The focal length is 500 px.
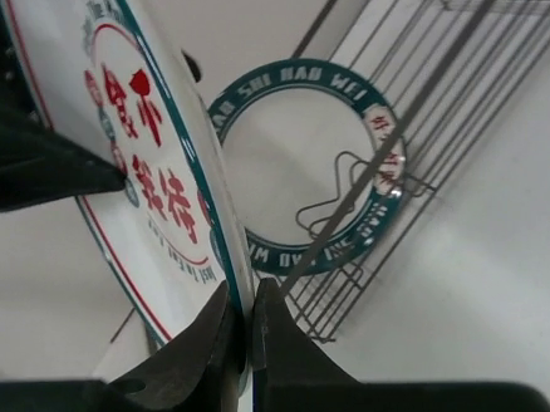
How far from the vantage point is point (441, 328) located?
1.278 ft

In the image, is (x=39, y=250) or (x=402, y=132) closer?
(x=402, y=132)

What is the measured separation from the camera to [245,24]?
0.76 metres

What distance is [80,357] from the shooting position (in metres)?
0.90

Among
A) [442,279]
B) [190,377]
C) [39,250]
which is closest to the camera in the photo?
[190,377]

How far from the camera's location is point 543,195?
37.5cm

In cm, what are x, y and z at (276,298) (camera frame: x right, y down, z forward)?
(0.0, 2.3, 12.2)

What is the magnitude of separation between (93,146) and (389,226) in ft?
1.08

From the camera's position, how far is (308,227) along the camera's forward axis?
18.79 inches

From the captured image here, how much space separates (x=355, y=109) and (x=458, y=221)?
134 millimetres

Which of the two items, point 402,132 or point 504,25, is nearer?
point 402,132

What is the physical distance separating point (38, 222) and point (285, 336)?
77.5 centimetres

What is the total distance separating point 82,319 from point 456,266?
693 millimetres

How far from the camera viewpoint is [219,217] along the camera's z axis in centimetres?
11.8

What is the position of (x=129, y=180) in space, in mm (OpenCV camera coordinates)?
(-63, -11, 216)

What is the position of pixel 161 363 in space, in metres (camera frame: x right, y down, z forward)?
(-0.019, 0.027, 0.083)

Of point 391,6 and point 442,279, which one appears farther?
point 391,6

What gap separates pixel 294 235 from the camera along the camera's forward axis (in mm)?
479

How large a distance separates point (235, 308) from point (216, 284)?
6.0 centimetres

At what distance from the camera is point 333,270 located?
51.7 centimetres

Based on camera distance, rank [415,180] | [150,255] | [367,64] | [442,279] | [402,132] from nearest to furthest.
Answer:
[150,255] → [402,132] → [442,279] → [415,180] → [367,64]

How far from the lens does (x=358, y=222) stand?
18.71 inches

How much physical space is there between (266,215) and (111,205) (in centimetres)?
24.2
